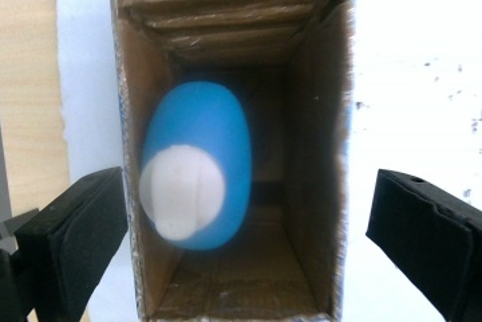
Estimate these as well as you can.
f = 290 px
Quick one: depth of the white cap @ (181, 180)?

Roughly 0.100 metres.

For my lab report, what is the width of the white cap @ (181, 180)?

Roughly 0.030 metres.

